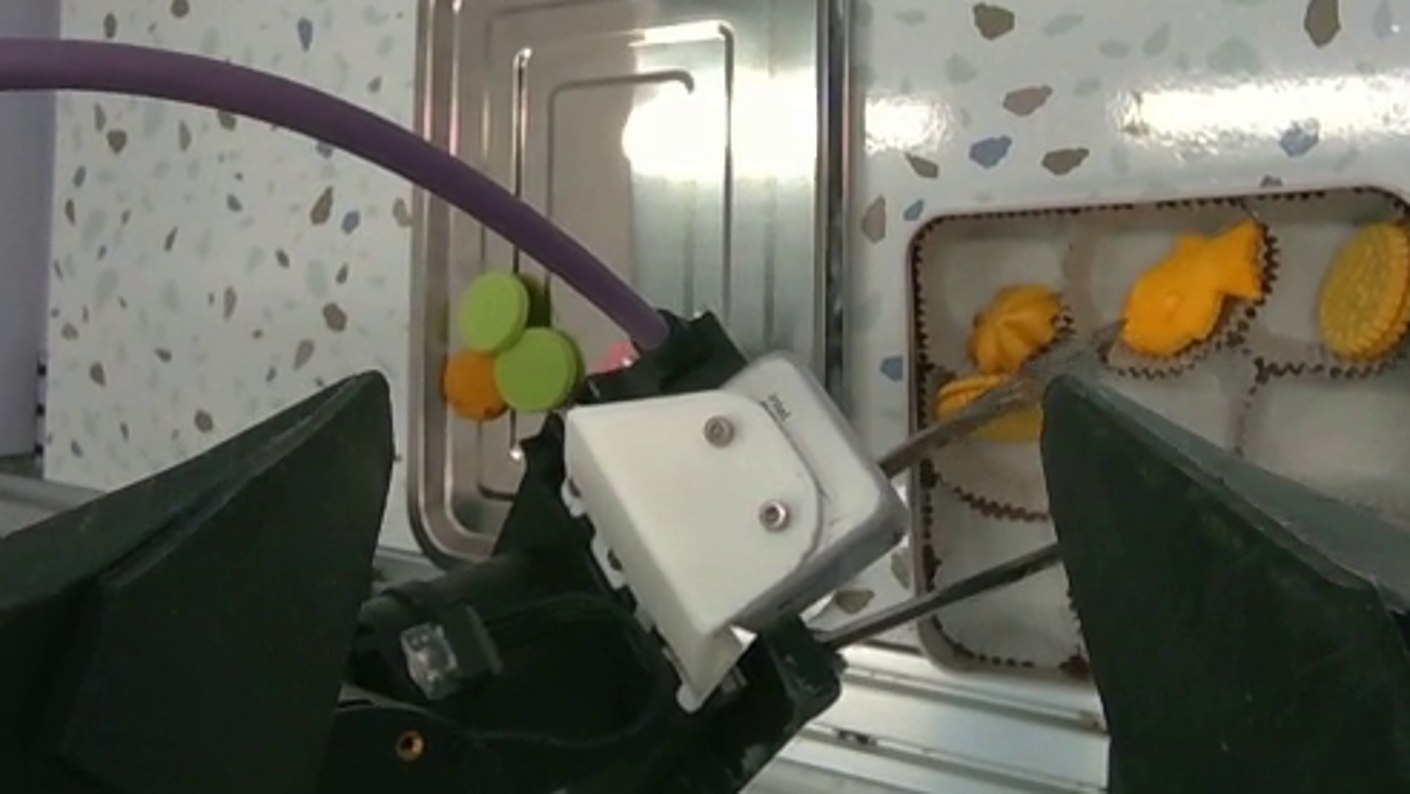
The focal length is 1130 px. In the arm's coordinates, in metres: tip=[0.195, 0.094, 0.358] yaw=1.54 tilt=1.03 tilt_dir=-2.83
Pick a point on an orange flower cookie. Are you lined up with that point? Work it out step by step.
Orange flower cookie: at (1018, 322)
Where the gripper would land, going straight down: (1136, 359)
Error right in the picture ~ -0.038 m
Error up in the picture ~ 0.015 m
Picture right, in the arm's axes = (cos(yaw), sin(yaw)) = (cos(1.54), sin(1.54)) = (0.031, 1.000)
Picture up, in the arm's axes = (-sin(yaw), cos(yaw)) = (-1.000, 0.031)
Move = error right * picture right + error up * picture up = -0.038 * (0.031, 1.000) + 0.015 * (-1.000, 0.031) = (-0.016, -0.038) m
New position = tip + move = (0.195, 0.094) + (-0.016, -0.038) = (0.179, 0.056) m
Length of the move = sqrt((-0.016)**2 + (-0.038)**2) = 0.041 m
Lined up (within 0.02 m)? 0.041 >= 0.02, so no
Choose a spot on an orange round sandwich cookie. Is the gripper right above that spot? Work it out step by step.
Orange round sandwich cookie: at (1374, 279)
Where the gripper would land, going straight down: (1136, 359)
Error right in the picture ~ 0.085 m
Error up in the picture ~ 0.029 m
Picture right, in the arm's axes = (cos(yaw), sin(yaw)) = (cos(1.54), sin(1.54)) = (0.031, 1.000)
Picture up, in the arm's axes = (-sin(yaw), cos(yaw)) = (-1.000, 0.031)
Move = error right * picture right + error up * picture up = 0.085 * (0.031, 1.000) + 0.029 * (-1.000, 0.031) = (-0.026, 0.086) m
New position = tip + move = (0.195, 0.094) + (-0.026, 0.086) = (0.169, 0.180) m
Length of the move = sqrt((-0.026)**2 + 0.086**2) = 0.090 m
Lined up (within 0.02 m)? 0.090 >= 0.02, so no
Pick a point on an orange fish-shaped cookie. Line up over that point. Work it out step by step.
Orange fish-shaped cookie: at (1170, 313)
Where the gripper would land, going straight down: (1136, 359)
Error right in the picture ~ 0.017 m
Error up in the picture ~ 0.018 m
Picture right, in the arm's axes = (cos(yaw), sin(yaw)) = (cos(1.54), sin(1.54)) = (0.031, 1.000)
Picture up, in the arm's axes = (-sin(yaw), cos(yaw)) = (-1.000, 0.031)
Move = error right * picture right + error up * picture up = 0.017 * (0.031, 1.000) + 0.018 * (-1.000, 0.031) = (-0.017, 0.018) m
New position = tip + move = (0.195, 0.094) + (-0.017, 0.018) = (0.178, 0.112) m
Length of the move = sqrt((-0.017)**2 + 0.018**2) = 0.025 m
Lined up already (within 0.02 m)? 0.025 >= 0.02, so no
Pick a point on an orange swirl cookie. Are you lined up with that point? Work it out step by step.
Orange swirl cookie: at (1018, 428)
Where the gripper would land, going straight down: (1136, 359)
Error right in the picture ~ -0.042 m
Error up in the picture ~ -0.028 m
Picture right, in the arm's axes = (cos(yaw), sin(yaw)) = (cos(1.54), sin(1.54)) = (0.031, 1.000)
Picture up, in the arm's axes = (-sin(yaw), cos(yaw)) = (-1.000, 0.031)
Move = error right * picture right + error up * picture up = -0.042 * (0.031, 1.000) + (-0.028) * (-1.000, 0.031) = (0.027, -0.043) m
New position = tip + move = (0.195, 0.094) + (0.027, -0.043) = (0.222, 0.051) m
Length of the move = sqrt(0.027**2 + (-0.043)**2) = 0.051 m
Lined up (within 0.02 m)? 0.051 >= 0.02, so no
